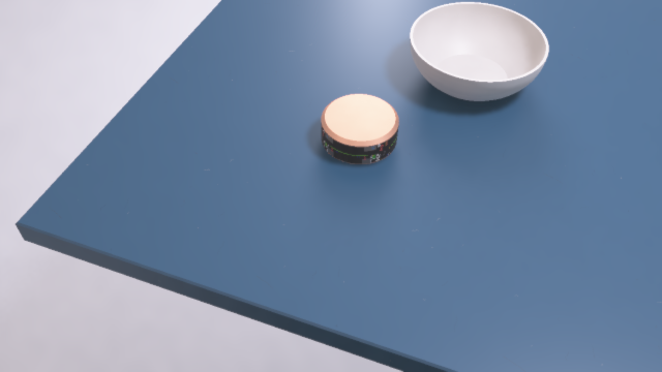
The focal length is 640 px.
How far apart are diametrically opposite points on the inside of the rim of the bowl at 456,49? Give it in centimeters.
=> 15.6
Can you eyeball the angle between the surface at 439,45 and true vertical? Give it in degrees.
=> 46
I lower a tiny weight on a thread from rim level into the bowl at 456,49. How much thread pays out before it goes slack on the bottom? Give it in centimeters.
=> 5.4
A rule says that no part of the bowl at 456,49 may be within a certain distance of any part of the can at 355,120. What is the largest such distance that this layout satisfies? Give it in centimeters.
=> 6.3
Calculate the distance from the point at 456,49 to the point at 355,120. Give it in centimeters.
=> 22.1
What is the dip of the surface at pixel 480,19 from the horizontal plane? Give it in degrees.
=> 71
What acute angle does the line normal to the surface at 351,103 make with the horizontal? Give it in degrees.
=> 90
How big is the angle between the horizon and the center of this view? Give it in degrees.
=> 47
